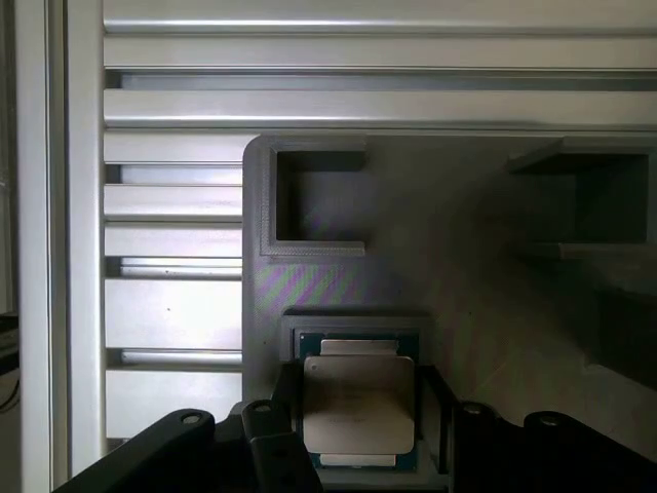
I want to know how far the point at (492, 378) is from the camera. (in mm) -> That's 163 mm.
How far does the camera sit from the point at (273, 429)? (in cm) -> The depth is 9 cm.
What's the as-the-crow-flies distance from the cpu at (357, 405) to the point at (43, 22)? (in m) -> Looks like 0.20 m.
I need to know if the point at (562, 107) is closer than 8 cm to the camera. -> No.
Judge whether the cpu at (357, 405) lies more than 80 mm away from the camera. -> Yes.
